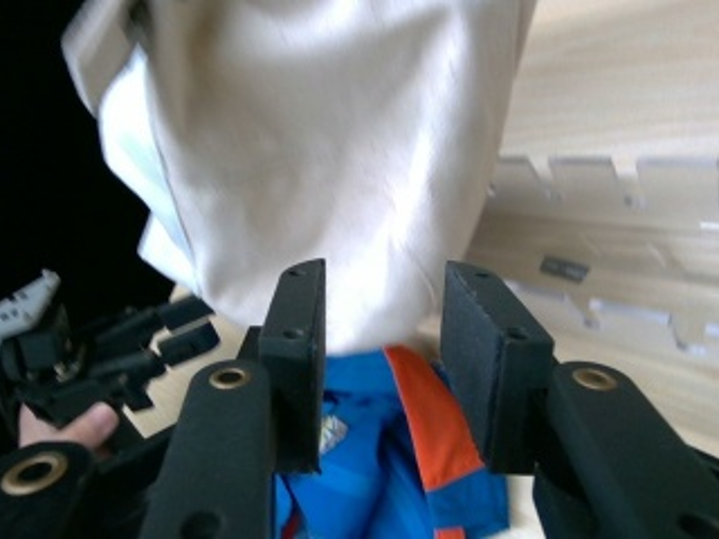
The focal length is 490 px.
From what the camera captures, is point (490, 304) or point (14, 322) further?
point (14, 322)

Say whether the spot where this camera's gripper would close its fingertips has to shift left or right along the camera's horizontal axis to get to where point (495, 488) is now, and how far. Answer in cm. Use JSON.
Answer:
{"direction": "right", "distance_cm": 6.2}

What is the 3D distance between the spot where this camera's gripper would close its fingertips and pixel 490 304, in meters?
0.033

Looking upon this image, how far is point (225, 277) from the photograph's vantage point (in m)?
0.188

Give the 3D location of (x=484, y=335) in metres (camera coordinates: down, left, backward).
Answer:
(0.011, -0.020, -0.081)

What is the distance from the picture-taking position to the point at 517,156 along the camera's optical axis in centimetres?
32.6

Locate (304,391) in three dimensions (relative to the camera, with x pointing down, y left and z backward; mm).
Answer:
(18, 8, -73)

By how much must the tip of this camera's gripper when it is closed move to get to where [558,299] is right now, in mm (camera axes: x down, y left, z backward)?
(10, -105, -162)

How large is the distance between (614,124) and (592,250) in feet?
0.262

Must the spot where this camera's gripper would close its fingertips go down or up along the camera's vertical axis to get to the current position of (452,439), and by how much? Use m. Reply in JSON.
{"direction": "down", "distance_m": 0.077}

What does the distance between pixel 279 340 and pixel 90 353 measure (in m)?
0.341

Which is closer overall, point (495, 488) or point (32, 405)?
point (495, 488)

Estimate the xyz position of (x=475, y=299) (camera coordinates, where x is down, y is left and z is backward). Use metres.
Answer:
(0.005, -0.020, -0.086)

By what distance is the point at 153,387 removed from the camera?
514 mm

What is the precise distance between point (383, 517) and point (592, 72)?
30.2 centimetres

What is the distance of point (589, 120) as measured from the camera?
0.988 ft

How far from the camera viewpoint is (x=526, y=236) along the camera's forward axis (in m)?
0.301

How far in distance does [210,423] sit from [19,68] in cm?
113.0

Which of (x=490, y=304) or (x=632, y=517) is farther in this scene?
(x=490, y=304)

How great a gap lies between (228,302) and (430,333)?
0.161 metres

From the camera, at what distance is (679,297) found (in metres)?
0.239

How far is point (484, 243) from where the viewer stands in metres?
0.319

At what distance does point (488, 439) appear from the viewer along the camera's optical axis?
0.258 feet

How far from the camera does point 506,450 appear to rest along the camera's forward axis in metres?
0.078

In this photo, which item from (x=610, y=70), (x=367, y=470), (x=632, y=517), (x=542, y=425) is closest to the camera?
(x=632, y=517)

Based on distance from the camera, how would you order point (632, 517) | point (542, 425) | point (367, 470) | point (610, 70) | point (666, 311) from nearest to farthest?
point (632, 517)
point (542, 425)
point (666, 311)
point (367, 470)
point (610, 70)

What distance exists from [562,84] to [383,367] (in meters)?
0.218
